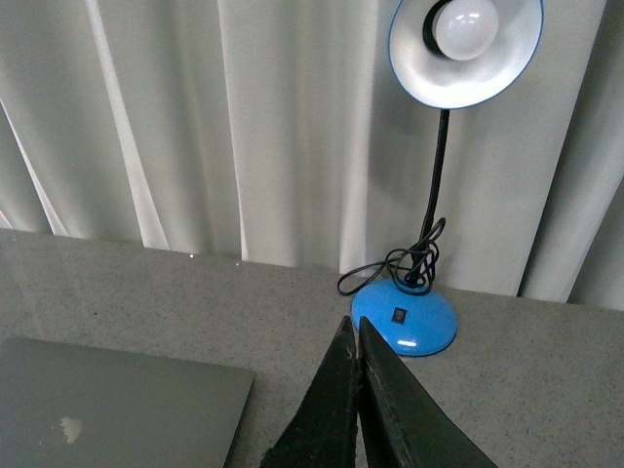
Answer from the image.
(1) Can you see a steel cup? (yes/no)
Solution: no
(2) I need to know which is nearer the camera, pixel (75,402) or pixel (17,42).
Solution: pixel (75,402)
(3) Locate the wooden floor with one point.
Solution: no wooden floor in view
(4) what's the real distance pixel (295,384) to pixel (63,178)
[cm]
Solution: ~49 cm
